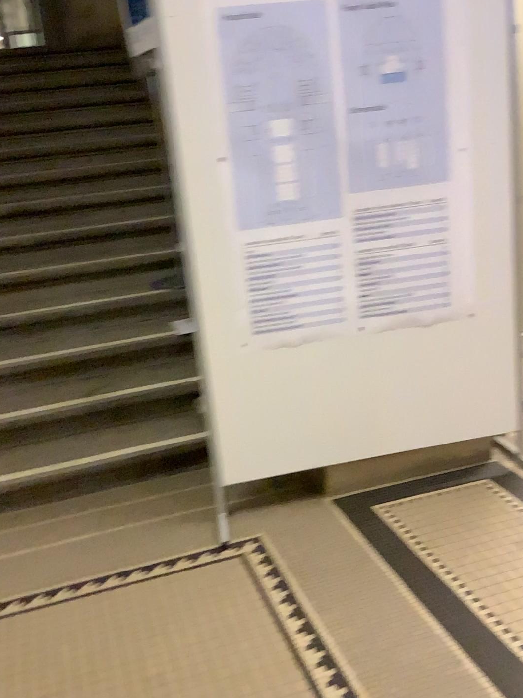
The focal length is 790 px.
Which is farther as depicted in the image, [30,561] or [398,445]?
[398,445]

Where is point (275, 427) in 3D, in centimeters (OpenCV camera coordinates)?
(5, 29, 298)

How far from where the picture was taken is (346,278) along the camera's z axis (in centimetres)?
288

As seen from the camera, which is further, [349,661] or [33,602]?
[33,602]

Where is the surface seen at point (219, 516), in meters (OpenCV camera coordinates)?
(-0.15, 0.62, 2.94)

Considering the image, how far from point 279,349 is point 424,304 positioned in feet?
1.89

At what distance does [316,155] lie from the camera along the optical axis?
2734 millimetres

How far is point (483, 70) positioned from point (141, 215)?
8.18ft

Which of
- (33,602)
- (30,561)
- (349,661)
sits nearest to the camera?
(349,661)

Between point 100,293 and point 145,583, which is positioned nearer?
point 145,583

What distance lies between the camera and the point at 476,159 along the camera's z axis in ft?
9.39

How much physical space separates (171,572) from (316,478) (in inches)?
29.6

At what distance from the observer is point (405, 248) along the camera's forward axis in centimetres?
289

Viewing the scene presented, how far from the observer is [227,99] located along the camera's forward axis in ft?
8.64

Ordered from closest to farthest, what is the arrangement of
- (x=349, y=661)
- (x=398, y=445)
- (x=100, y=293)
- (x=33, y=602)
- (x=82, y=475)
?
(x=349, y=661), (x=33, y=602), (x=398, y=445), (x=82, y=475), (x=100, y=293)

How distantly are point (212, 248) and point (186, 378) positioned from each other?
105cm

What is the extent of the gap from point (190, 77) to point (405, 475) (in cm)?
171

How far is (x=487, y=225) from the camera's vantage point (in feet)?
9.65

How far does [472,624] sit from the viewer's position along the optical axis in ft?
7.37

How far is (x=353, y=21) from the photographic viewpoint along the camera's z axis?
264 cm

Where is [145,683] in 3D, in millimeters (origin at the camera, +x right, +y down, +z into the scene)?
(-311, 896, 2157)

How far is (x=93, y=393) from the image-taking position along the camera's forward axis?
3.62 metres

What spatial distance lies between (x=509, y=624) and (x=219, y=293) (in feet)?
4.54
